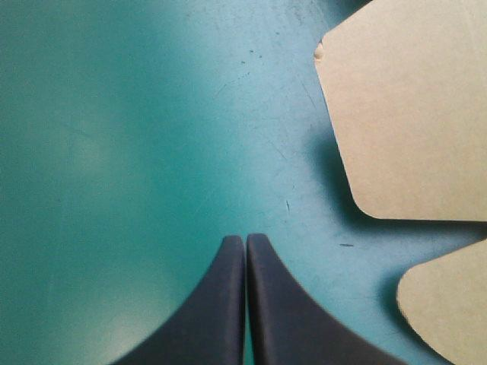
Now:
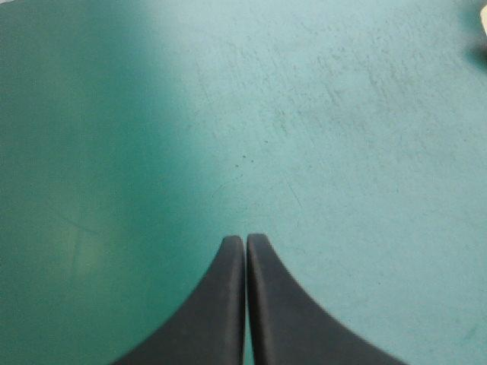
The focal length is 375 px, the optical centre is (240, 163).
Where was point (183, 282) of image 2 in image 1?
[186, 187]
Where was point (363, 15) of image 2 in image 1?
out of view
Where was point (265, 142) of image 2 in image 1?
[276, 34]
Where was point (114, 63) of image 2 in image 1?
out of view
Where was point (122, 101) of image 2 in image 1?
out of view
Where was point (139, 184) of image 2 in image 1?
[134, 83]
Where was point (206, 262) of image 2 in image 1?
[210, 168]
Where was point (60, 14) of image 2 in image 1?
out of view
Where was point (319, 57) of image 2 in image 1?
out of view
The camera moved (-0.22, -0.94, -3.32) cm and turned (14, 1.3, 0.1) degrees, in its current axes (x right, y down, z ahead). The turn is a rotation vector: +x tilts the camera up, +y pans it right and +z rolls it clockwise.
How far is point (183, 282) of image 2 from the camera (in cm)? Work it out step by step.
Same point in image 1: (186, 187)
Lens distortion: small
Without the rotation = (186, 187) rotated by (-14, -1.3, -0.1) degrees = (175, 283)
Disparity in x = 175 - 183 = -8 px, too small to triangulate
Estimated depth ~ 32.4 cm
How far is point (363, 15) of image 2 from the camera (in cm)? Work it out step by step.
Same point in image 1: out of view, so can't triangulate
Estimated depth ~ 49.7 cm
